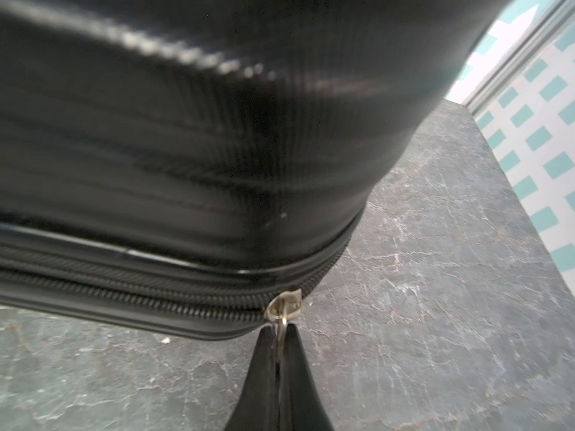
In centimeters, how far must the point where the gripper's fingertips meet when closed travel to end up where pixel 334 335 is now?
11.8

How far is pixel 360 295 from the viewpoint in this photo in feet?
0.737

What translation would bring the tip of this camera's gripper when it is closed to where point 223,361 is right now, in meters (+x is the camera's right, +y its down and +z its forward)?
(-0.041, 0.045, 0.071)

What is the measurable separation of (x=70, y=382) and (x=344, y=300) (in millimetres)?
196

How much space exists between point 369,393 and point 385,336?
1.74 inches

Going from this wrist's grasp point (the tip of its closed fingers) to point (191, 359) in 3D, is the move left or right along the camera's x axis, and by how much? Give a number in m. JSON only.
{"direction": "left", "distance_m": 0.062}

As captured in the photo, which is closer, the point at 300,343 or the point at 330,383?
the point at 300,343

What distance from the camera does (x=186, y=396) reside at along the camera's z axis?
0.500 feet

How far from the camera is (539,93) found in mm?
436

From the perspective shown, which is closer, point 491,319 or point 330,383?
point 330,383

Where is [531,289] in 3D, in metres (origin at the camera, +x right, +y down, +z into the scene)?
(0.277, 0.079, 0.288)

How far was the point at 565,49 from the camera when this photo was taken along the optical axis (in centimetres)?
41.3

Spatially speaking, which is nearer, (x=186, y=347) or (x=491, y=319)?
(x=186, y=347)

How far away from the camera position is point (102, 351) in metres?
0.151

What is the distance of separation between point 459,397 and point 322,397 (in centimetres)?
11.8

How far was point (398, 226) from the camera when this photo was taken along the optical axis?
11.18 inches

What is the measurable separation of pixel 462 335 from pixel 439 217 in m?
0.132

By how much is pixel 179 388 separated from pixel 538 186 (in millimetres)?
557

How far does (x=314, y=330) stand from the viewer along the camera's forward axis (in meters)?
0.196

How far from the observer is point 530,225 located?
0.356 meters

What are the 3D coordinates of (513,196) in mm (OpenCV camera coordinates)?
(347, -27, 386)

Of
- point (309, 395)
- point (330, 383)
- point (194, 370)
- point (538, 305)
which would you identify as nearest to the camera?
point (309, 395)

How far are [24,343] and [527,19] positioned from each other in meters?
0.758

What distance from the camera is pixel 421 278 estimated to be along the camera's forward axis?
254mm

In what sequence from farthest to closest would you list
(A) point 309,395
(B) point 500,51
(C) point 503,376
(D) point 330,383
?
(B) point 500,51, (C) point 503,376, (D) point 330,383, (A) point 309,395

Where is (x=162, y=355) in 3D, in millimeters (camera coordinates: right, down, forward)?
(-83, 87, 159)

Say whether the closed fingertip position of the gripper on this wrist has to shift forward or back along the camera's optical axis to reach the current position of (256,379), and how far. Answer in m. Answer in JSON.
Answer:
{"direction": "back", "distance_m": 0.027}
